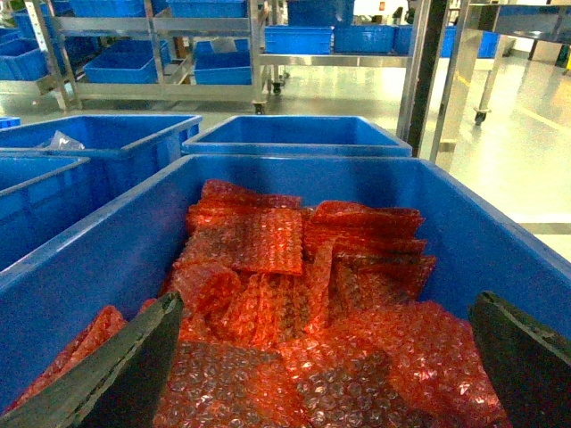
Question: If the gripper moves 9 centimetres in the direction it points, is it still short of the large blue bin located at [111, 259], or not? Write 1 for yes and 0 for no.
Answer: 1

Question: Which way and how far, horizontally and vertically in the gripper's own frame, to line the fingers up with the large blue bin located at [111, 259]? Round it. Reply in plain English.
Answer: Move 16 centimetres to the left and 11 centimetres down.

